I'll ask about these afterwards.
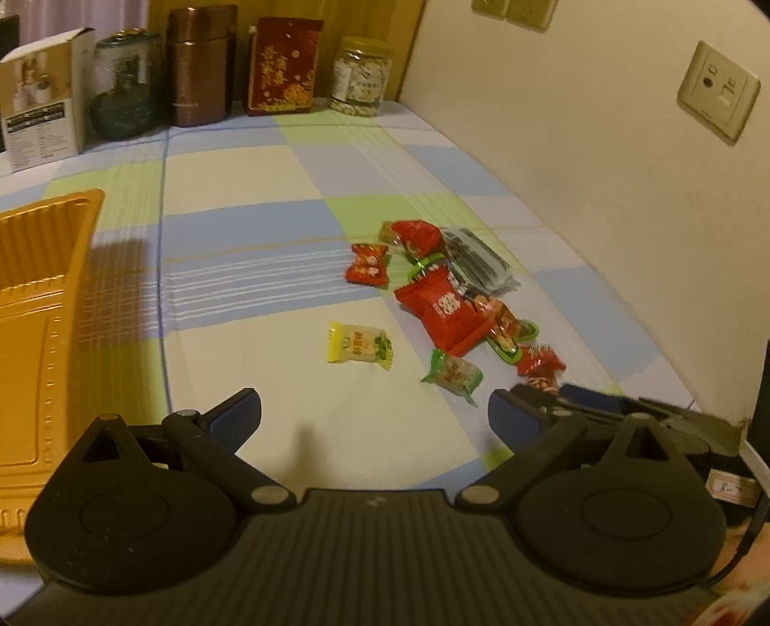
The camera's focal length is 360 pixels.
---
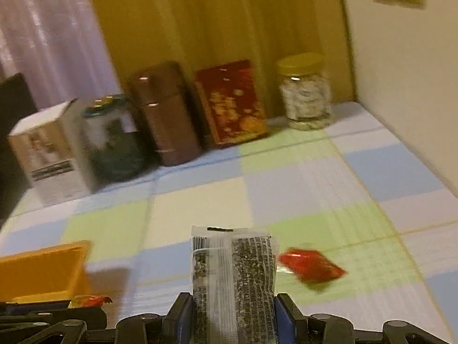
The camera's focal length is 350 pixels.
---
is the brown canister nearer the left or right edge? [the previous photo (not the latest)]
left
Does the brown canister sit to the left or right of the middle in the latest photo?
left
